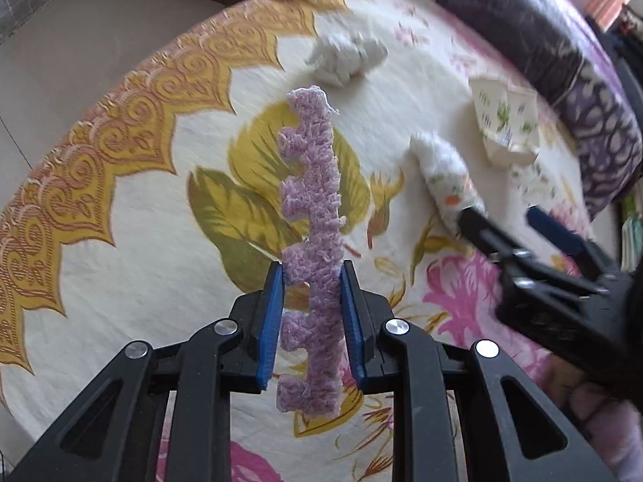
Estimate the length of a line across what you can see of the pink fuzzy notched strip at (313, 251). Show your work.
Actual span ≈ 2.5 cm
Edge pixels: (283, 251), (342, 252)
Apparent span = √((342 − 283)² + (252 − 251)²) = 59 px
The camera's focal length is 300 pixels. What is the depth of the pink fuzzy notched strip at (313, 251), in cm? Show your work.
Distance = focal length × actual span ÷ apparent span = 300 × 2.5 ÷ 59 = 12.7 cm
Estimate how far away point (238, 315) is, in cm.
8.5
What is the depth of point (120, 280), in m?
0.146
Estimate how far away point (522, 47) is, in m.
0.336
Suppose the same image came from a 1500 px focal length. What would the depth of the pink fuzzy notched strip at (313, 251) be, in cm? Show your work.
Distance = focal length × actual span ÷ apparent span = 1500 × 2.5 ÷ 59 = 63.6 cm
